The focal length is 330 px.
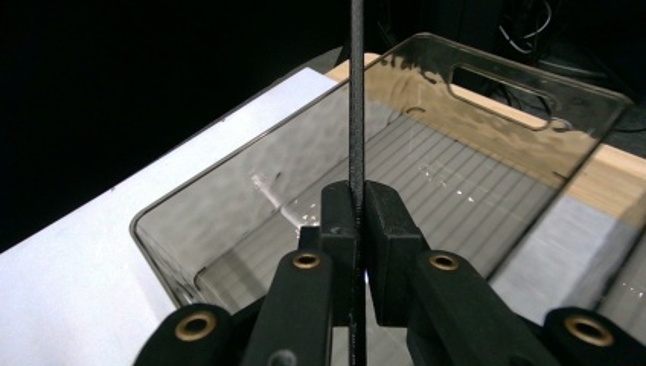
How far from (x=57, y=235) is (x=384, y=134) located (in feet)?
0.989

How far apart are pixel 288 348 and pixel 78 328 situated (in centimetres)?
25.7

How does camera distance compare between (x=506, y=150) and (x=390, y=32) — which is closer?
(x=506, y=150)

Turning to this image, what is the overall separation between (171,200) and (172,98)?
0.259m

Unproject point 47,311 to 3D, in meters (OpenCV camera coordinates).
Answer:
(-0.200, 0.094, 0.240)

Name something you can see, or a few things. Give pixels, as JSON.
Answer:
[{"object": "thin dark rod", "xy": [354, 92]}]

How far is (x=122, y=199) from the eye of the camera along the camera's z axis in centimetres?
30.3

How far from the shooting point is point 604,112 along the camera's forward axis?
0.678ft

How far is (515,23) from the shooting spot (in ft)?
3.981

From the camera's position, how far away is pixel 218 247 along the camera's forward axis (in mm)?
244

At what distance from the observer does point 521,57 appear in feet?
4.128

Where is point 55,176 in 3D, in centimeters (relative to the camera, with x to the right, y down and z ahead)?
(-27.1, -0.7, 33.3)

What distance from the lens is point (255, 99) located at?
373 millimetres

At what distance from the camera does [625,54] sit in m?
1.233

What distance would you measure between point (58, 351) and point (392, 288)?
257mm

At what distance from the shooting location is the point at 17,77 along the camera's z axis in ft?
0.981

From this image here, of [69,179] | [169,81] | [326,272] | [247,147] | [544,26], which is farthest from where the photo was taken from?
[544,26]

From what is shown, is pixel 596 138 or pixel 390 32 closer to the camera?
pixel 596 138
